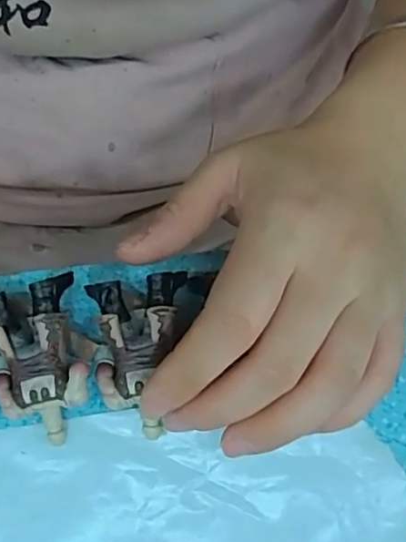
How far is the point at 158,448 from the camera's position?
0.703 ft

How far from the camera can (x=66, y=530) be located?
200 mm

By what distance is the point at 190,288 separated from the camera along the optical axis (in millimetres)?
239

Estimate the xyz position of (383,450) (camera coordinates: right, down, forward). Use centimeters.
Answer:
(6.8, 7.0, 23.3)

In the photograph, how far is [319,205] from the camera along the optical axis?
7.86 inches

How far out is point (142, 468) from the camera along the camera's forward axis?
211mm

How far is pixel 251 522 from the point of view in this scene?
0.215 metres

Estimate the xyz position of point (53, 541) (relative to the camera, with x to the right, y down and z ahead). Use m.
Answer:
(-0.055, 0.099, 0.198)

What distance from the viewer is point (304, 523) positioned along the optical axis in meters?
0.219

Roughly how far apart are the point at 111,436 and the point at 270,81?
0.802 feet

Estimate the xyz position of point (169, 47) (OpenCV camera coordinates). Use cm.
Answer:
(-2.0, -11.7, 31.4)

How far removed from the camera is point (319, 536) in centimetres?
21.9

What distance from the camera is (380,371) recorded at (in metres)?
0.199

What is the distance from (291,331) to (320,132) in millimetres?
87
